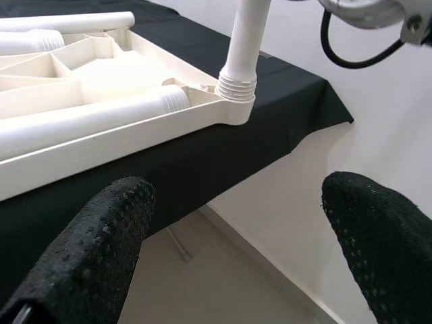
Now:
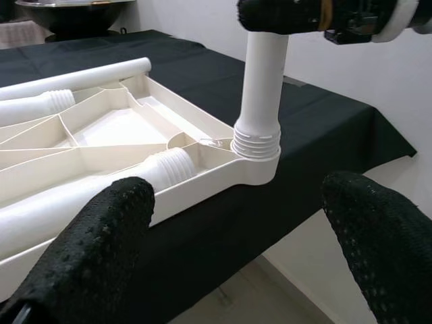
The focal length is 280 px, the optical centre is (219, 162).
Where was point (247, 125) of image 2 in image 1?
[231, 71]
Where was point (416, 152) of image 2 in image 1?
[353, 120]
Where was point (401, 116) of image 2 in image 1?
[346, 88]
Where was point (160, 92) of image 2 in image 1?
[143, 46]
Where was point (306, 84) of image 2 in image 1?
[272, 57]
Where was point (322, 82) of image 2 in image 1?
[286, 55]
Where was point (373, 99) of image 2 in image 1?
[326, 73]
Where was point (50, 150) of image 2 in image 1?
[51, 80]
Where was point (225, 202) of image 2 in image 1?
[210, 133]
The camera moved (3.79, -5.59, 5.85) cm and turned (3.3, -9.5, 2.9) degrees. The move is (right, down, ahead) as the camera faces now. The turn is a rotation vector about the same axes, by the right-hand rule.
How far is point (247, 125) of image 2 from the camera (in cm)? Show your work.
In image 1: (231, 71)
Lens distortion: small
Corrected for the turn = (231, 71) rotated by (-3.3, 9.5, -2.9) degrees = (273, 85)
Shift in y = 85 − 125 = -40 px
Pixels from centre = 85 − 162 = -77 px
Depth = (focal length × move down − pixels from centre × move ahead) / shift = (280 × (-5.59) − (-77) × 5.85) / (-40) = (-1565.2 − (-450.45)) / (-40) = -1114.75 / (-40) = 27.9 cm
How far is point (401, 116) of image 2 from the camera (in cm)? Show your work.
In image 1: (346, 88)
Lens distortion: small
Corrected for the turn = (346, 88) rotated by (-3.3, 9.5, -2.9) degrees = (401, 91)
Shift in y = 91 − 116 = -25 px
Pixels from centre = 91 − 162 = -71 px
Depth = (focal length × move down − pixels from centre × move ahead) / shift = (280 × (-5.59) − (-71) × 5.85) / (-25) = (-1565.2 − (-415.35)) / (-25) = -1149.85 / (-25) = 46.0 cm
